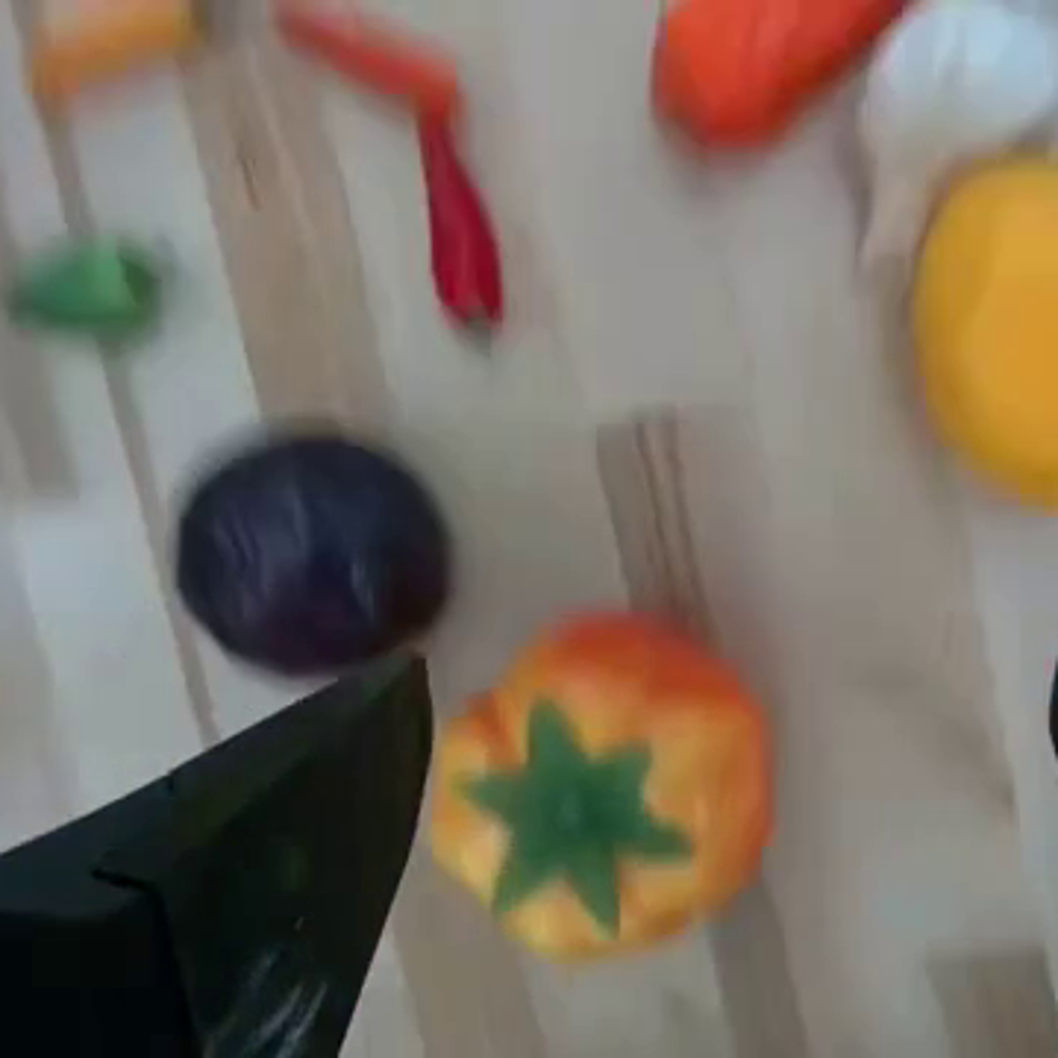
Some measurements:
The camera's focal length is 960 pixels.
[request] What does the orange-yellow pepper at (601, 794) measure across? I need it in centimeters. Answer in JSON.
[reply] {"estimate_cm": 7.0}
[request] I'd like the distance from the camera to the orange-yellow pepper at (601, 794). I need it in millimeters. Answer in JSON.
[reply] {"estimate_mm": 194}
